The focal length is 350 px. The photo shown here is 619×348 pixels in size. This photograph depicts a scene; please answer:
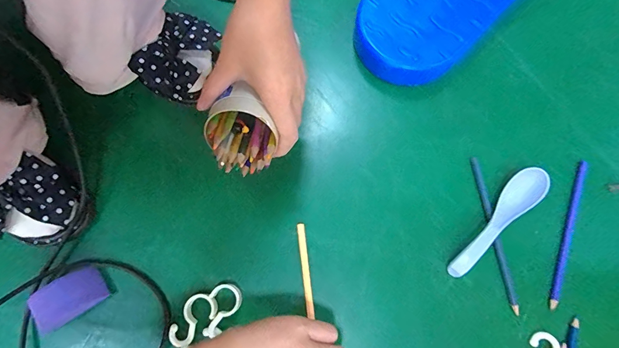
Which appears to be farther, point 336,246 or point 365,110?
point 365,110

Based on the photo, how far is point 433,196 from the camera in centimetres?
40.2

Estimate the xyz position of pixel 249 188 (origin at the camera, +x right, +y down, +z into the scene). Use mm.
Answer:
(-69, 17, 406)

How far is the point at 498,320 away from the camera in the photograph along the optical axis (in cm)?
36.8

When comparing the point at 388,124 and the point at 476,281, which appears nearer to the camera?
the point at 476,281

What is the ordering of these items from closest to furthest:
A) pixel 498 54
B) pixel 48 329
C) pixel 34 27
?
1. pixel 34 27
2. pixel 48 329
3. pixel 498 54

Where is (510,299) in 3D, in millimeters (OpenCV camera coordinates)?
(214, 133, 373)

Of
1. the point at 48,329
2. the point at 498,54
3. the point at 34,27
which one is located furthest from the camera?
the point at 498,54

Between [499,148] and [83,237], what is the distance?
484mm

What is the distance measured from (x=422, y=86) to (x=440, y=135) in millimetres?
67

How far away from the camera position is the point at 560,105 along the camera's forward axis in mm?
430

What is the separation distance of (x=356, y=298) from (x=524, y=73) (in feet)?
1.136

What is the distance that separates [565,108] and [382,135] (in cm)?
22.8

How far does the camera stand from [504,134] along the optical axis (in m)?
0.420

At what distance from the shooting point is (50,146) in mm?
387

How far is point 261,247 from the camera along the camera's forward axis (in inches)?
15.30

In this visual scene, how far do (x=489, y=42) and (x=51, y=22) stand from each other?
18.55 inches

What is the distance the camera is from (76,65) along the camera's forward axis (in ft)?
1.103

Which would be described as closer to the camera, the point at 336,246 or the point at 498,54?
the point at 336,246

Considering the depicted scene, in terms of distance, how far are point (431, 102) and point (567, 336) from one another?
11.34 inches

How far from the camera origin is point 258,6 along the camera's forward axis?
243 millimetres

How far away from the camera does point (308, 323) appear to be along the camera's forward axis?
0.315 meters

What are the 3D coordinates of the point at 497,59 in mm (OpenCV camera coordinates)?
(240, -146, 447)
